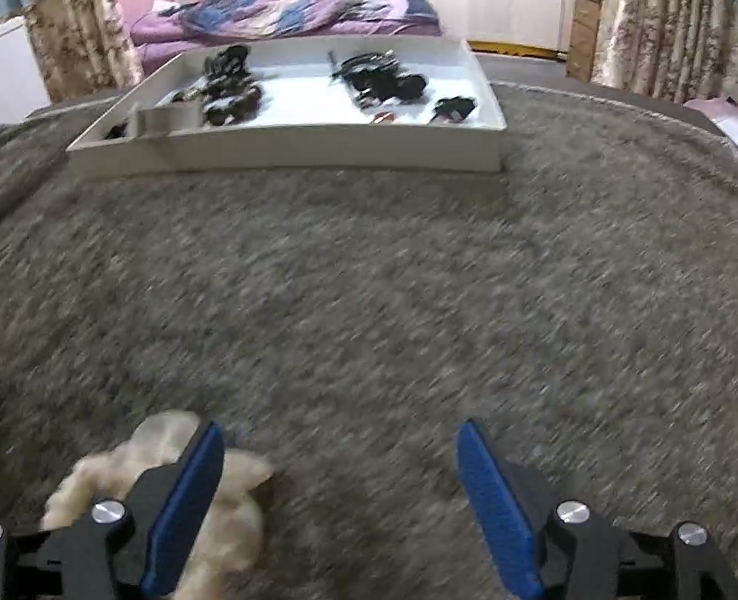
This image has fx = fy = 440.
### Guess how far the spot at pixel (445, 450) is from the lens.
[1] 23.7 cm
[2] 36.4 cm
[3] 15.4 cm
3

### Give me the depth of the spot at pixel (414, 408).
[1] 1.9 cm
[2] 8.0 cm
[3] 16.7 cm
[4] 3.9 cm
3

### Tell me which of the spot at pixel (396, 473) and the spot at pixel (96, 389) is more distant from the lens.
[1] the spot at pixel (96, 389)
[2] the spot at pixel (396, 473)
1

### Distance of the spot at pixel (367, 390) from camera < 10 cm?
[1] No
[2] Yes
1

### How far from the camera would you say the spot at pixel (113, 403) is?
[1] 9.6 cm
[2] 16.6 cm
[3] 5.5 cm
2

